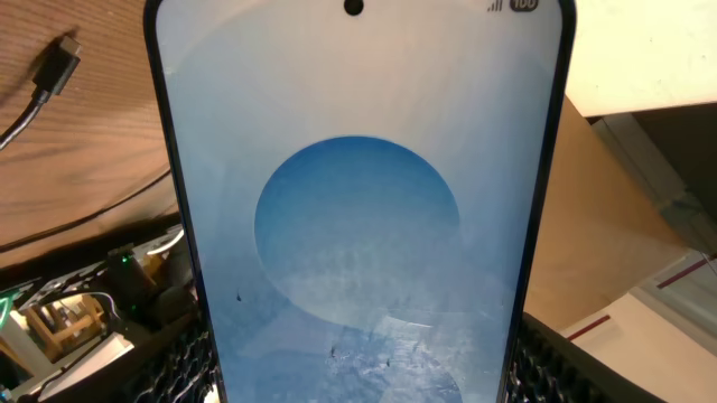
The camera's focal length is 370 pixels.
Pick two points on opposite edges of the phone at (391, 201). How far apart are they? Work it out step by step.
Real size ~ 7.4 cm
Edge pixels: (179, 201), (542, 201)
Size in the image = 542 - 179 = 363 px
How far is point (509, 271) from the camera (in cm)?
7.8
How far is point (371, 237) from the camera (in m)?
0.076
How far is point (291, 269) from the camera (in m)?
0.079
